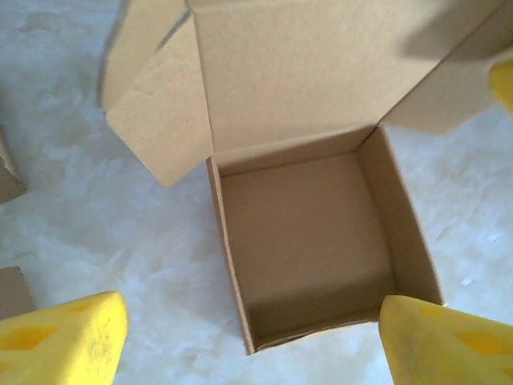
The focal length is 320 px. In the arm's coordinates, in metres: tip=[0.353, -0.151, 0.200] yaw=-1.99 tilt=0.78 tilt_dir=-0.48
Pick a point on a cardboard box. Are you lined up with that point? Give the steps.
Cardboard box: at (276, 91)
Where the gripper would land, going straight down: (240, 303)
Gap right in the image ≈ 0.015 m
Gap up in the image ≈ 0.113 m
Image right, in the arm's axes = (cos(yaw), sin(yaw)) = (cos(-1.99), sin(-1.99)) = (-0.407, -0.913)
Image up, in the arm's axes = (-sin(yaw), cos(yaw)) = (0.913, -0.407)
Move = gap right × image right + gap up × image up = 0.015 × (-0.407, -0.913) + 0.113 × (0.913, -0.407) = (0.097, -0.060) m
Target = tip + move = (0.353, -0.151) + (0.097, -0.060) = (0.450, -0.211) m
Distance to move = √(0.097² + (-0.060)²) = 0.114 m
Lined up (within 0.02 m)? 0.114 ≥ 0.02, so no
